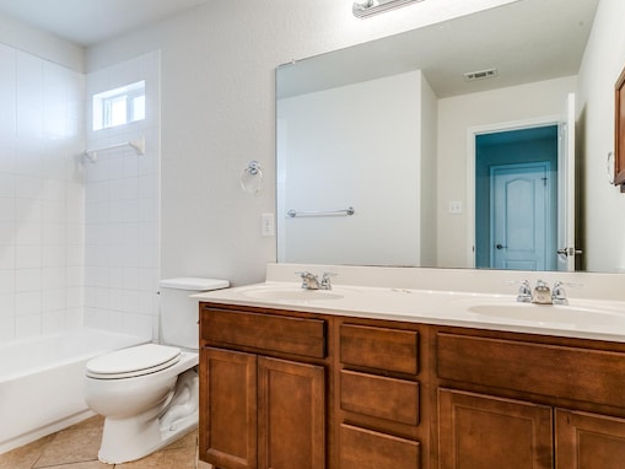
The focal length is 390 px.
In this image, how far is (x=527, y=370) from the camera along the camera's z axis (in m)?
1.03

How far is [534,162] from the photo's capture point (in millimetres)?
1541

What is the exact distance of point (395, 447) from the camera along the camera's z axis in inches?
47.3

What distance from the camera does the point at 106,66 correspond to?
2.89 metres

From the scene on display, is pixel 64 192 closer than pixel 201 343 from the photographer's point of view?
No

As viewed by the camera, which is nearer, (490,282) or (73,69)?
(490,282)

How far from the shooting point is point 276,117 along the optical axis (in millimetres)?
2131

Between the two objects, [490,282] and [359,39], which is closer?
[490,282]

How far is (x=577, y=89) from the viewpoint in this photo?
149 centimetres

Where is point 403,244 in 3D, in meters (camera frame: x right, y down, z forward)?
(0.41, 0.05, 1.79)

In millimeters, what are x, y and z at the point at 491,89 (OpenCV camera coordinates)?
(743, -603, 1624)

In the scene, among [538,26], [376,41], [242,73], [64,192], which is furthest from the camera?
[64,192]

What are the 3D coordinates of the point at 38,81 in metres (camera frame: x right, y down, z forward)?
(-1.90, -1.06, 2.74)

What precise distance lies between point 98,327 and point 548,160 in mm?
3021

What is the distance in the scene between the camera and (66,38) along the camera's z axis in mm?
2859

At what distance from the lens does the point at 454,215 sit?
1682 mm

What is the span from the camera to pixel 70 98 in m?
2.93

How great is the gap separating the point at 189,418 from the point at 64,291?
1462 mm

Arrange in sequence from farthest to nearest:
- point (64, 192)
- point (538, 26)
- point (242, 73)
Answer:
point (64, 192), point (242, 73), point (538, 26)

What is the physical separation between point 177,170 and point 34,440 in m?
1.65

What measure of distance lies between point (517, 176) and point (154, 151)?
217 cm

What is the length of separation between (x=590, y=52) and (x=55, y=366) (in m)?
2.87

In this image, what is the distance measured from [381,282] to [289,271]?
1.67 ft
